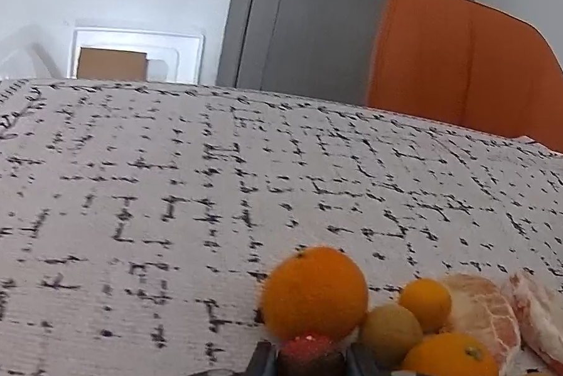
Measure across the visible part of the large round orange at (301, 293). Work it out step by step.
Physical size ≈ 4.1 cm
Opposite edges: (262, 293), (367, 294)
Size in pixels = √((367 − 262)² + (294 − 293)²) = 105 px
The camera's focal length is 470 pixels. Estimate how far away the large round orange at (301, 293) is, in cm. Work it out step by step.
Distance from the camera = focal length × physical size / size in pixels = 470 × 4.1 / 105 = 18.4 cm
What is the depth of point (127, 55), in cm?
139.8
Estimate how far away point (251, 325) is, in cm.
19.0
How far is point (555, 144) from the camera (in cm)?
78.7
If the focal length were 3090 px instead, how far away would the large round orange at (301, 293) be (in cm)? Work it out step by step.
Distance from the camera = focal length × physical size / size in pixels = 3090 × 4.1 / 105 = 120.7 cm
